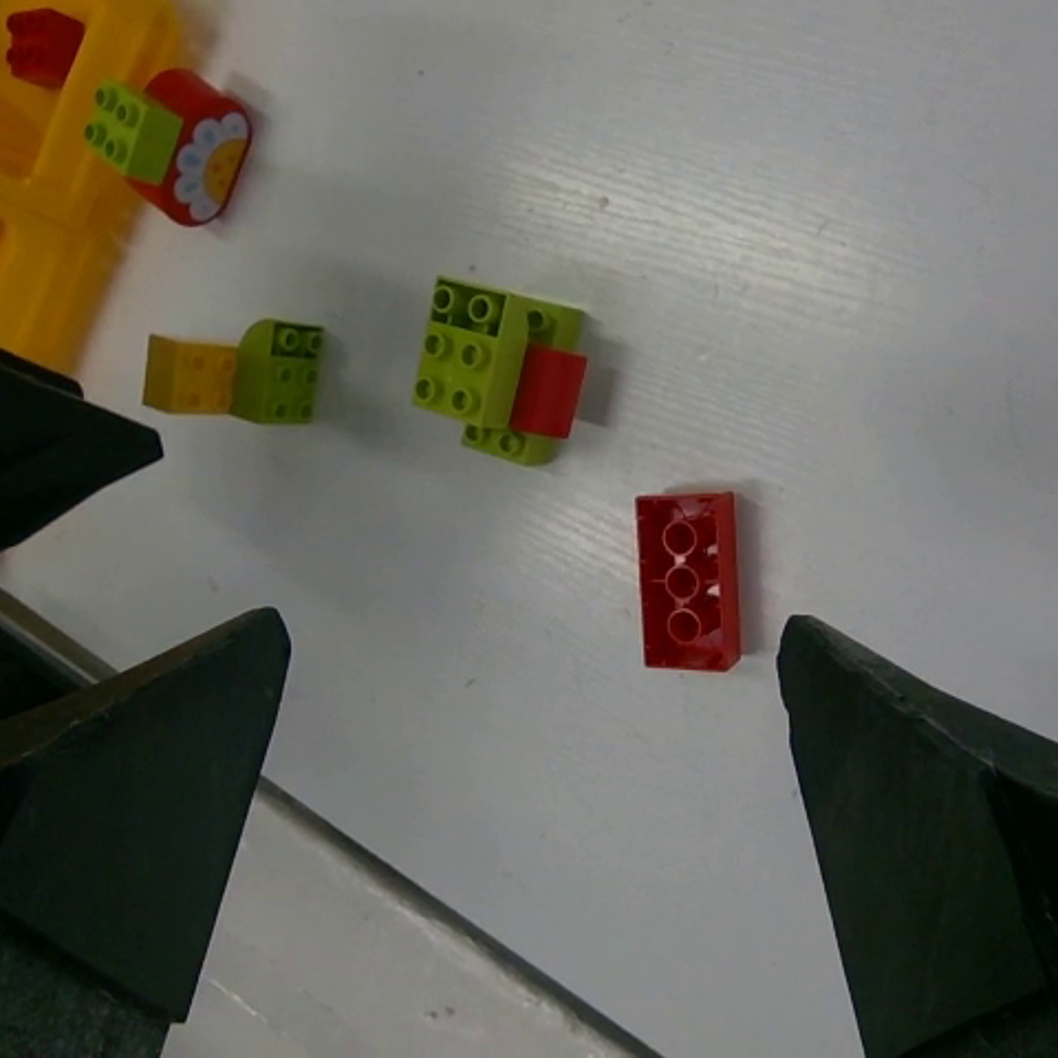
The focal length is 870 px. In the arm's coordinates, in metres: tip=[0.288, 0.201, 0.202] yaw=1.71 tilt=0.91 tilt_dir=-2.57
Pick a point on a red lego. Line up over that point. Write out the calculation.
Red lego: pixel (691, 618)
Spot straight below the gripper: (796, 542)
Gap right in the image ≈ -0.034 m
Gap up in the image ≈ -0.029 m
Image right, in the arm's axes = (cos(yaw), sin(yaw)) = (cos(1.71), sin(1.71)) = (-0.139, 0.990)
Image up, in the arm's axes = (-sin(yaw), cos(yaw)) = (-0.990, -0.139)
Move = gap right × image right + gap up × image up = -0.034 × (-0.139, 0.990) + (-0.029) × (-0.990, -0.139) = (0.033, -0.030) m
Goal = tip + move = (0.288, 0.201) + (0.033, -0.030) = (0.321, 0.171) m
Length of the move = √(0.033² + (-0.030)²) = 0.045 m
Lined up before the move (within 0.02 m)? 0.045 ≥ 0.02, so no
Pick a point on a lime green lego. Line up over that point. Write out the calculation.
Lime green lego: pixel (133, 131)
Spot straight below the gripper: (796, 542)
Gap right in the image ≈ -0.268 m
Gap up in the image ≈ 0.172 m
Image right, in the arm's axes = (cos(yaw), sin(yaw)) = (cos(1.71), sin(1.71)) = (-0.139, 0.990)
Image up, in the arm's axes = (-sin(yaw), cos(yaw)) = (-0.990, -0.139)
Move = gap right × image right + gap up × image up = -0.268 × (-0.139, 0.990) + 0.172 × (-0.990, -0.139) = (-0.133, -0.289) m
Goal = tip + move = (0.288, 0.201) + (-0.133, -0.289) = (0.155, -0.088) m
Length of the move = √((-0.133)² + (-0.289)²) = 0.318 m
Lined up before the move (within 0.02 m)? 0.318 ≥ 0.02, so no
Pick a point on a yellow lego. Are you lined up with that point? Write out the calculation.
Yellow lego: pixel (186, 373)
Spot straight below the gripper: (796, 542)
Gap right in the image ≈ -0.241 m
Gap up in the image ≈ 0.067 m
Image right, in the arm's axes = (cos(yaw), sin(yaw)) = (cos(1.71), sin(1.71)) = (-0.139, 0.990)
Image up, in the arm's axes = (-sin(yaw), cos(yaw)) = (-0.990, -0.139)
Move = gap right × image right + gap up × image up = -0.241 × (-0.139, 0.990) + 0.067 × (-0.990, -0.139) = (-0.033, -0.248) m
Goal = tip + move = (0.288, 0.201) + (-0.033, -0.248) = (0.255, -0.047) m
Length of the move = √((-0.033)² + (-0.248)²) = 0.250 m
Lined up (within 0.02 m)? 0.250 ≥ 0.02, so no
